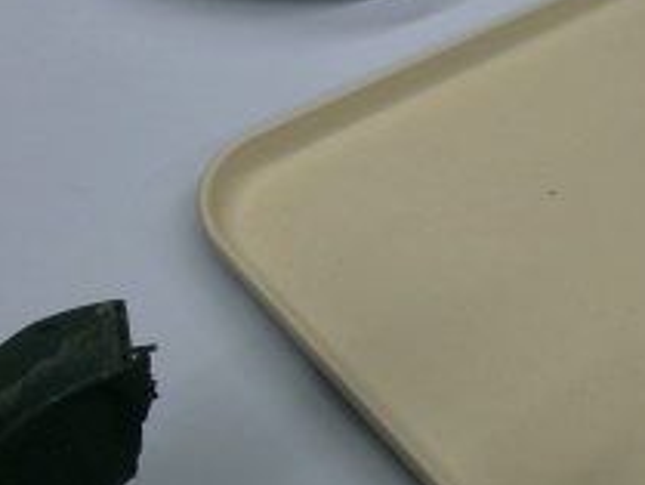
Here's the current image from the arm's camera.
Input: Depth to pixel (411, 245), please. Report lengths in mm.
Output: 208 millimeters
Input: Is pixel (532, 291) in front of pixel (612, 29), as seen from the camera?
Output: Yes
Input: Checking: how far is pixel (411, 245) from pixel (612, 29) (mm)?
Output: 162 millimeters
Input: By what amount is pixel (436, 112) deeper than pixel (180, 421) (mm)?
Output: 72 millimeters
